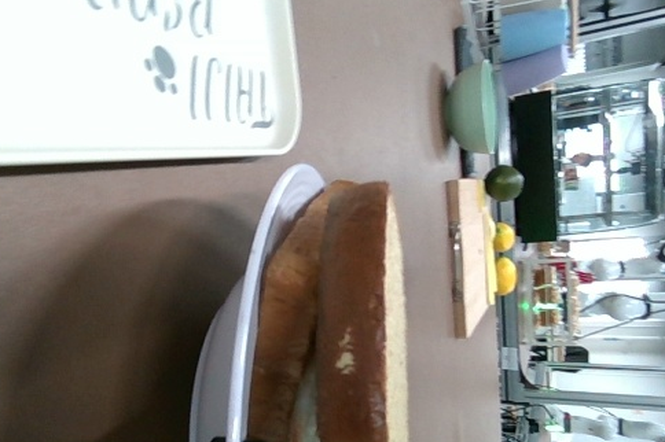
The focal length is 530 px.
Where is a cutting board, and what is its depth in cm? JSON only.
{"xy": [471, 247], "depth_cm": 84.3}
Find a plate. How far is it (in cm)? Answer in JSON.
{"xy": [208, 408], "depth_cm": 16.4}
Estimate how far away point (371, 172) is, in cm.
46.3
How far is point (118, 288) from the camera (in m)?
0.20
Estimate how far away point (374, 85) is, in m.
0.47
